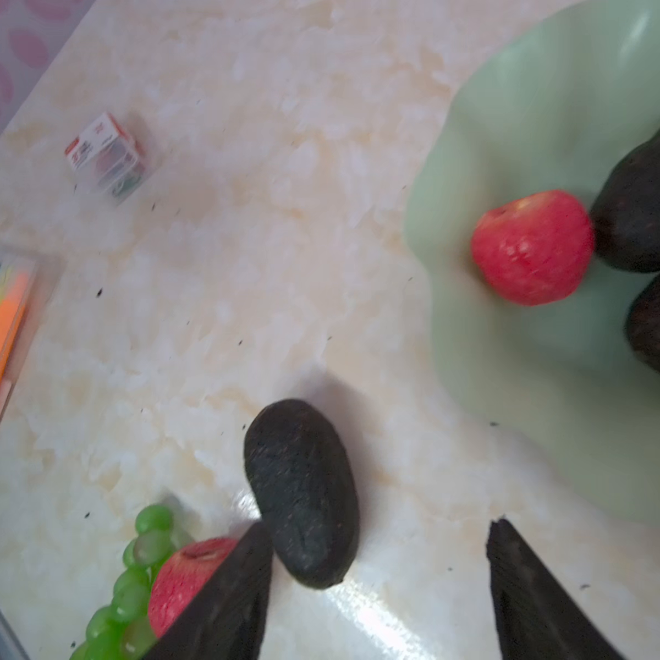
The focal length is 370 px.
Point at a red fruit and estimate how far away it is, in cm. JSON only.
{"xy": [532, 246], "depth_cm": 17.0}
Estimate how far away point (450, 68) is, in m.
0.27
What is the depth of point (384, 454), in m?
0.22
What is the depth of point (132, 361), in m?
0.28
